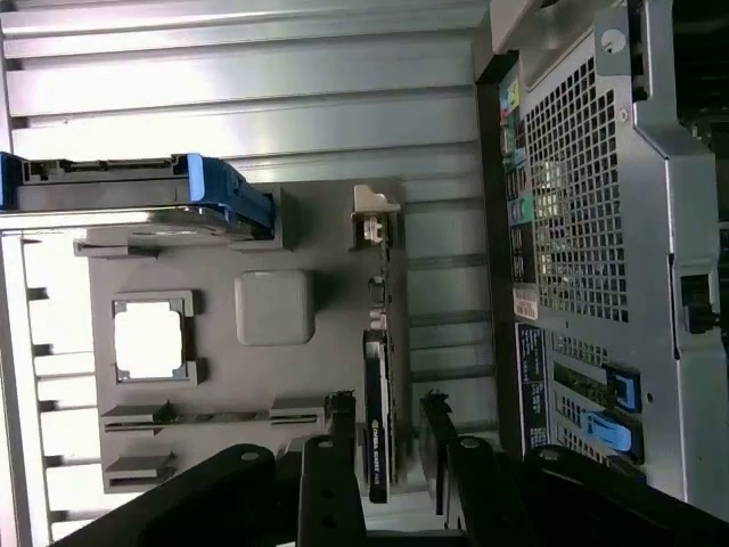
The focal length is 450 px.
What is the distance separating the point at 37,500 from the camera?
316mm

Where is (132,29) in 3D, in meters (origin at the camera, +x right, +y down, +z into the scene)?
(-0.162, -0.175, 0.311)

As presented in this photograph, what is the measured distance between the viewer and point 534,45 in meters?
0.24

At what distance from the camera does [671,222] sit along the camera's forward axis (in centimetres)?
14.9

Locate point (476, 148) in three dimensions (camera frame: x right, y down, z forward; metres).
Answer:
(0.079, -0.091, 0.312)

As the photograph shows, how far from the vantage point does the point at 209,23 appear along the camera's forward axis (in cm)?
31.1

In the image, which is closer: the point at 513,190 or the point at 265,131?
the point at 513,190

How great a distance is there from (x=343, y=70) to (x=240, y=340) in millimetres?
221

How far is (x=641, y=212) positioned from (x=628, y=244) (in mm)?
15

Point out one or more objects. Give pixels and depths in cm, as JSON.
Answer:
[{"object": "hard drive", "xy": [115, 188], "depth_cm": 16.1}, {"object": "gpu", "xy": [378, 438], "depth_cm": 24.0}, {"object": "holder tray", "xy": [325, 244], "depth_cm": 31.1}]

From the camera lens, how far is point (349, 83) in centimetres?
31.2

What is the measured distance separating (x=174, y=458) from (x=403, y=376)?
171 millimetres

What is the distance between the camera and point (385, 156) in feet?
1.03

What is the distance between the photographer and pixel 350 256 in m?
0.31

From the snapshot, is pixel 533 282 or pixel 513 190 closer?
pixel 533 282

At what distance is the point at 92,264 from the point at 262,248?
0.427ft

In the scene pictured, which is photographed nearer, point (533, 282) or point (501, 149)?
point (533, 282)

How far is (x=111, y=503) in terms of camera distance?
12.50 inches
